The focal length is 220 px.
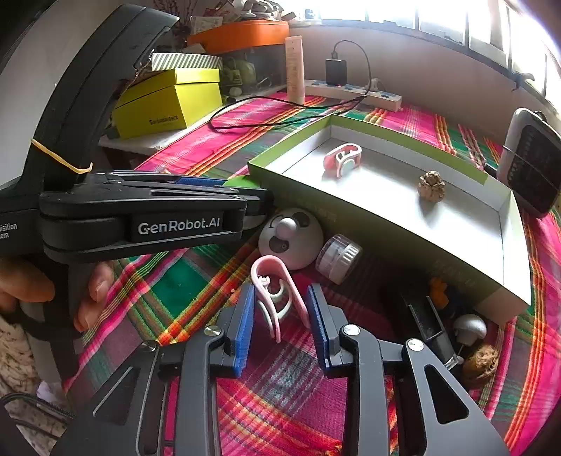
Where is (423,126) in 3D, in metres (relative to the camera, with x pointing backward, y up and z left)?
(-0.294, 0.201, -0.266)

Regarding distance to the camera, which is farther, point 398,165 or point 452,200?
point 398,165

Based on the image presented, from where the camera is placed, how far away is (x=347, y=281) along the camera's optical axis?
0.132 metres

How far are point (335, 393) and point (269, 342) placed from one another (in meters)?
0.048

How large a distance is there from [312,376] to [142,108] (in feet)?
1.741

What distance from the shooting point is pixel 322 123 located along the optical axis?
224 mm

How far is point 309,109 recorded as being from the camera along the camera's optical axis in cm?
34.8

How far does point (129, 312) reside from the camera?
12.9 centimetres

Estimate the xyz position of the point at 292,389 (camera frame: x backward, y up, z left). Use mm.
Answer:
(-94, -82, -8)

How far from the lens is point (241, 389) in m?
0.096

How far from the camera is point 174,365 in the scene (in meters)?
0.061

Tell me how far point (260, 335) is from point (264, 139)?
24.4 centimetres

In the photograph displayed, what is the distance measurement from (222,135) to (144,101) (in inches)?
9.26

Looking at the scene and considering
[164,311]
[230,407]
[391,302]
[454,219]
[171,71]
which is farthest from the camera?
[171,71]

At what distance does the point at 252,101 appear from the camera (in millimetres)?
414

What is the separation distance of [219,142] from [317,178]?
169mm

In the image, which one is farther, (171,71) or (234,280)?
(171,71)

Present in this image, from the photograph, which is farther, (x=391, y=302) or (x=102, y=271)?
(x=391, y=302)

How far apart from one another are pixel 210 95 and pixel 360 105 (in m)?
0.320

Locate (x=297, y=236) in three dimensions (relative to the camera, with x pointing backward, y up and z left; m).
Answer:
(-0.136, -0.001, -0.012)

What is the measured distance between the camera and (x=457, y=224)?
0.482 ft

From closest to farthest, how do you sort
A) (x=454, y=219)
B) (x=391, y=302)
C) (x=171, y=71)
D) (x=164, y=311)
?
(x=391, y=302) < (x=164, y=311) < (x=454, y=219) < (x=171, y=71)

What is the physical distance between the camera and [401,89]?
0.399 meters
